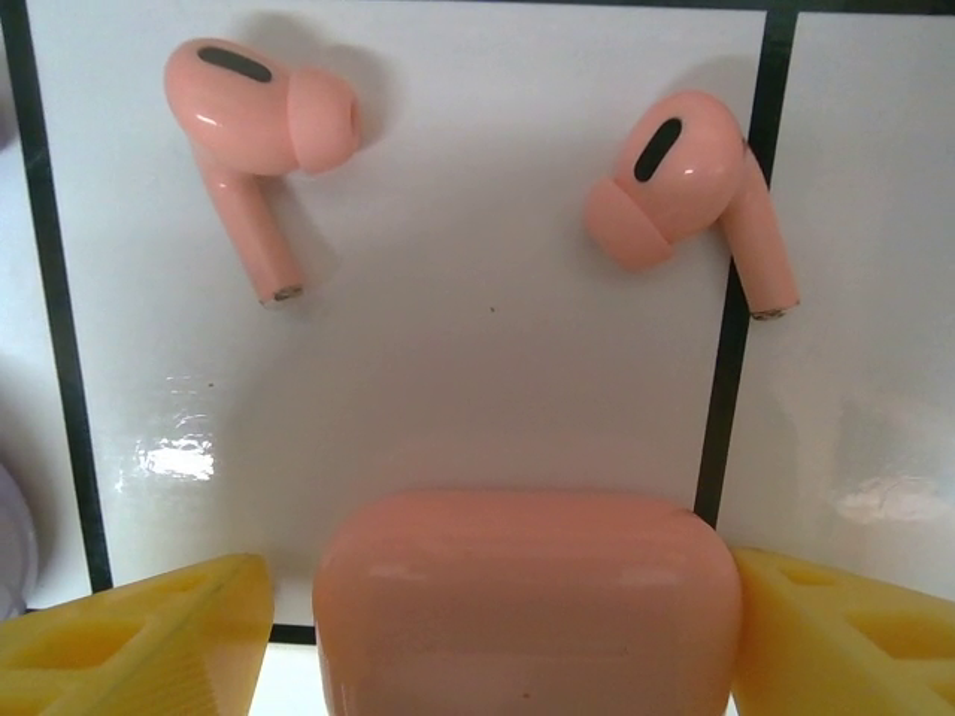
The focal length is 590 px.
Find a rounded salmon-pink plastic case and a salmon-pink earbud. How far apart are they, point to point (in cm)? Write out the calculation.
Rounded salmon-pink plastic case: at (463, 603), depth ~ 7.6 cm
Salmon-pink earbud: at (257, 118), depth ~ 6.8 cm
Offset across the image ~ 6.4 cm
Depth offset = 7.6 - 6.8 = 0.8 cm
Distance = sqrt(offset across the image**2 + depth offset**2) = sqrt(6.4**2 + 0.8**2) = 6.4 cm
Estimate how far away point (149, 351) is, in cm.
8.9
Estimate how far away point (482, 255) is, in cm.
8.3
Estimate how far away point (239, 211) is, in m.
0.078
